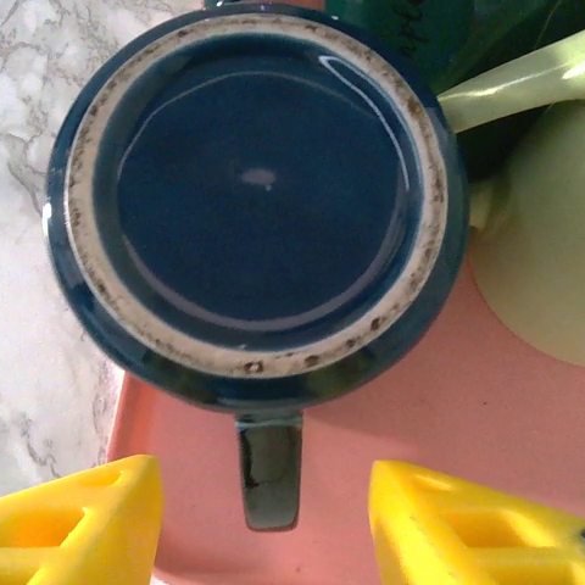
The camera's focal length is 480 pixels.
To be in line with the dark blue mug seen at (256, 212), the fingertips should slide 0.2 cm left.
The approach depth from the fingertips to the dark blue mug is about 1.7 cm.
